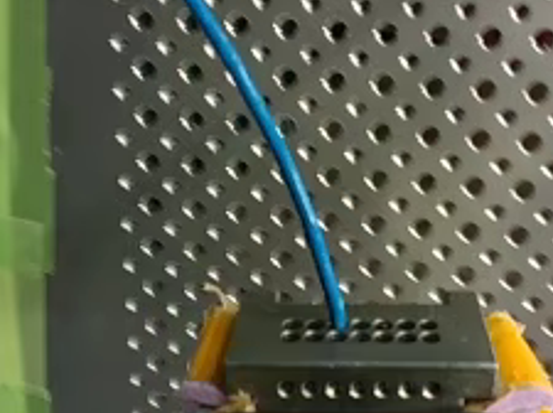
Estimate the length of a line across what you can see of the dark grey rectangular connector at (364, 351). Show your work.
True span ~ 4.0 cm
Edge pixels: (229, 351), (490, 351)
Apparent span = 490 - 229 = 261 px
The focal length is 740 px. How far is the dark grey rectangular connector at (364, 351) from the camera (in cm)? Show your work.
Depth = focal length * true span / apparent span = 740 * 4.0 / 261 = 11.3 cm
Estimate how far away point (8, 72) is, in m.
0.318
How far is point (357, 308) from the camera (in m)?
0.124
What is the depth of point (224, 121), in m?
0.311
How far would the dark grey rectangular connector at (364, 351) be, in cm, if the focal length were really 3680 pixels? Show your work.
Depth = focal length * true span / apparent span = 3680 * 4.0 / 261 = 56.4 cm
